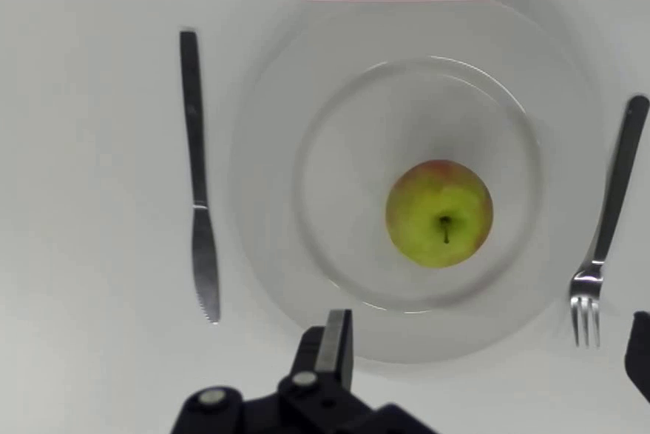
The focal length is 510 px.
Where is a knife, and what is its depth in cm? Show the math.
Pixel: (194, 140)
Opposite edges: (184, 30), (210, 320)
Size in pixels = sqrt((210 - 184)^2 + (320 - 30)^2) = 291 px
True size: about 20.2 cm
Depth = focal length * true size / size in pixels = 510 * 20.2 / 291 = 35.4 cm
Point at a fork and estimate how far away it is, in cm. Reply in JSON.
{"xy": [619, 178], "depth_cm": 37.5}
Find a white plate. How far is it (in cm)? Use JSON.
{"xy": [359, 170], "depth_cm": 35.7}
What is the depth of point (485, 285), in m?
0.39
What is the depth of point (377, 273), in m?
0.38
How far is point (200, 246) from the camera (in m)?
0.37
